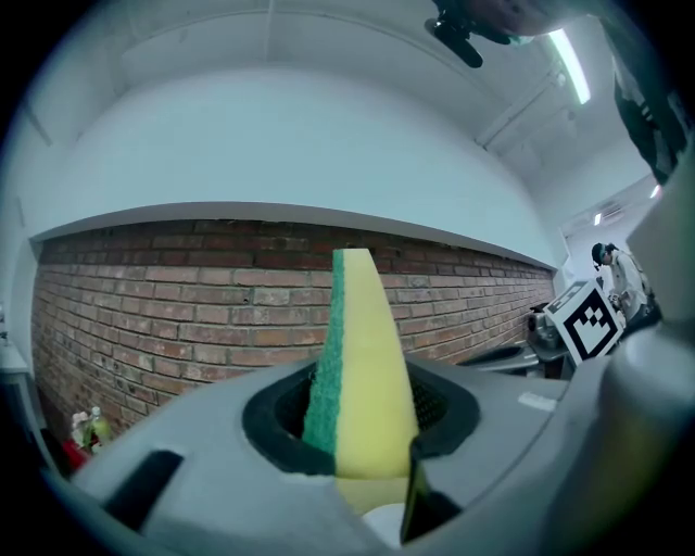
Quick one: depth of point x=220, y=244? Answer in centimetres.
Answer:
45.0cm
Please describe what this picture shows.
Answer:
The picture is a wide-angle view of a sponge held upright near the camera, with a brick wall behind it and a person in the background at the right.
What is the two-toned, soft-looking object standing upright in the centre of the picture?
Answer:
It is a sponge with a scouring layer on one side.
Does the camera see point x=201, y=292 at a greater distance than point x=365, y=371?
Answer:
Yep
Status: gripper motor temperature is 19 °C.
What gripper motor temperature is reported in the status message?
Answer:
19 °C.
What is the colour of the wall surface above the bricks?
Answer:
White.
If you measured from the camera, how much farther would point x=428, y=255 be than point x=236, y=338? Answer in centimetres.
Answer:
29.9cm
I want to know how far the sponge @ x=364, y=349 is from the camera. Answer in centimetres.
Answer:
8.1cm
